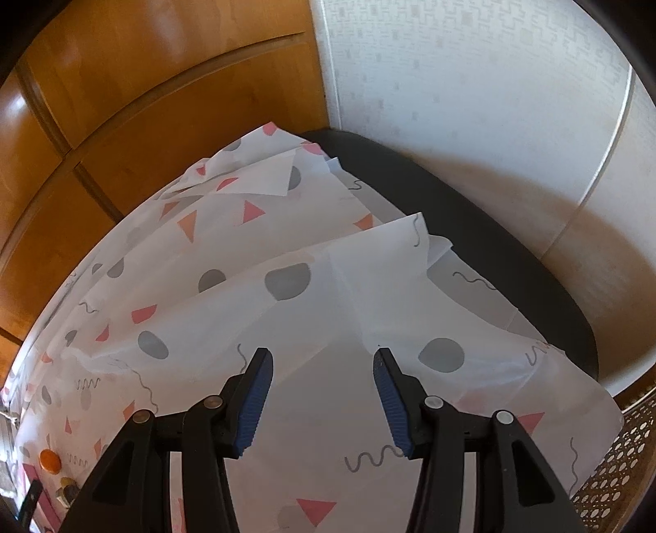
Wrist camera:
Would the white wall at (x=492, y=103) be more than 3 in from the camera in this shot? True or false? true
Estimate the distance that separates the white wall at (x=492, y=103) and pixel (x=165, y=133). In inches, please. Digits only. 15.3
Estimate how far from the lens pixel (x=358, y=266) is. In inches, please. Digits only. 6.1
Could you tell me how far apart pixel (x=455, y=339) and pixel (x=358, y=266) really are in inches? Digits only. 3.0
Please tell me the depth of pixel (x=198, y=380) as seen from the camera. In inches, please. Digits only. 7.1
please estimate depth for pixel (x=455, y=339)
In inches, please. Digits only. 5.5
